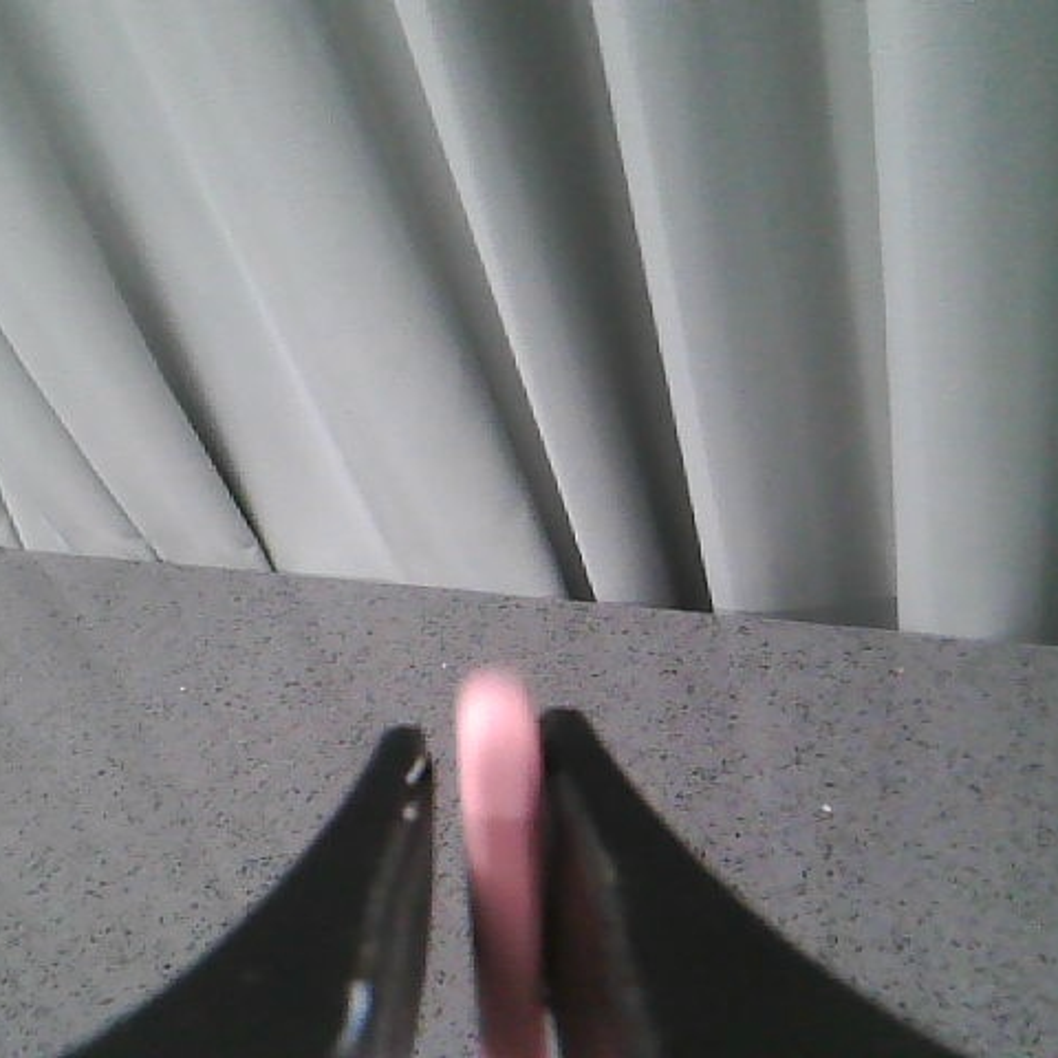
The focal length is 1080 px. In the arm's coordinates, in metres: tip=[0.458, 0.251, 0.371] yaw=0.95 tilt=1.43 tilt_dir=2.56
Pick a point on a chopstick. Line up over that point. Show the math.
Chopstick: pixel (499, 860)
Going straight down, the gripper lands: below the image
Offset right in the image ≈ 0.003 m
Offset up in the image ≈ -0.018 m (measured parallel to the ground, though from here the point appears above the landing spot)
Image right, in the arm's axes = (cos(yaw), sin(yaw)) = (cos(0.95), sin(0.95)) = (0.582, 0.813)
Image up, in the arm's axes = (-sin(yaw), cos(yaw)) = (-0.813, 0.582)
Move = offset right · image right + offset up · image up = 0.003 · (0.582, 0.813) + (-0.018) · (-0.813, 0.582) = (0.016, -0.008) m
New position = tip + move = (0.458, 0.251) + (0.016, -0.008) = (0.474, 0.243) m
Distance to move = √(0.016² + (-0.008)²) = 0.018 m
Already lined up (within 0.02 m)? 0.018 < 0.02, so yes
